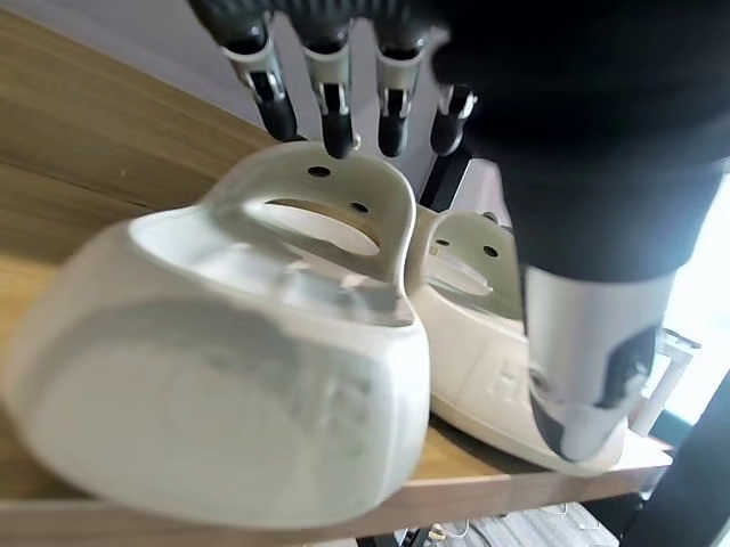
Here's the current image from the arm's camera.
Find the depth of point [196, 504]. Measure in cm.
8.0 cm
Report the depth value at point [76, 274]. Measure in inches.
4.0 in
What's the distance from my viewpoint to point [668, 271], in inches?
2.8 in
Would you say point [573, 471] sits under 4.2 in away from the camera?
No
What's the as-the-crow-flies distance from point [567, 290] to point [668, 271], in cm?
1.8 cm
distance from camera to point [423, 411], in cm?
12.2 cm
